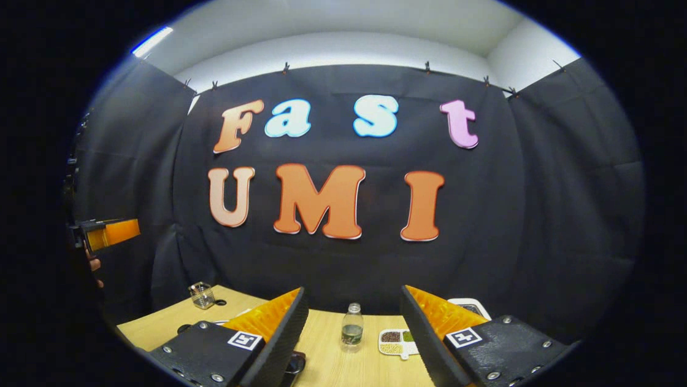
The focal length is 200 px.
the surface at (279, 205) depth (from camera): 72.6 cm
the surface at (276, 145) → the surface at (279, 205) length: 26.9 cm
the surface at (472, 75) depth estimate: 68.2 cm
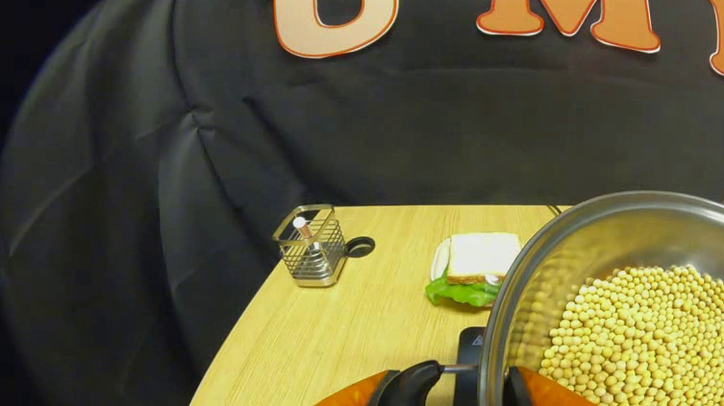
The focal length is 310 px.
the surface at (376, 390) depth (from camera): 10.6 cm
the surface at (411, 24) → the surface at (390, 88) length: 11.7 cm
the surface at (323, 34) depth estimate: 41.7 cm
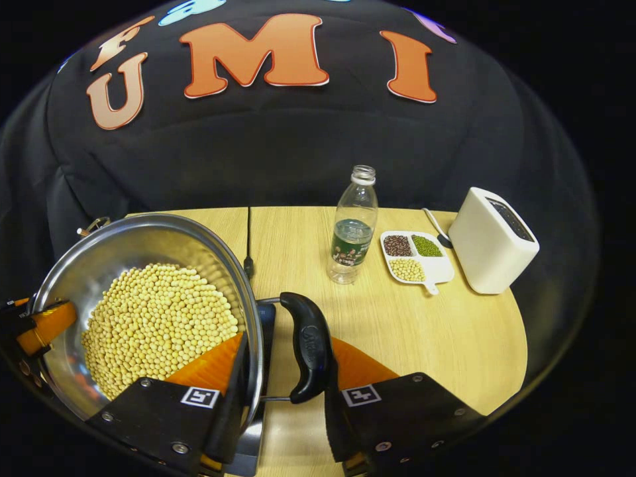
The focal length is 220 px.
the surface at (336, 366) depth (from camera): 9.6 cm
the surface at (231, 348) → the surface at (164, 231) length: 14.6 cm
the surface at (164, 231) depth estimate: 16.9 cm
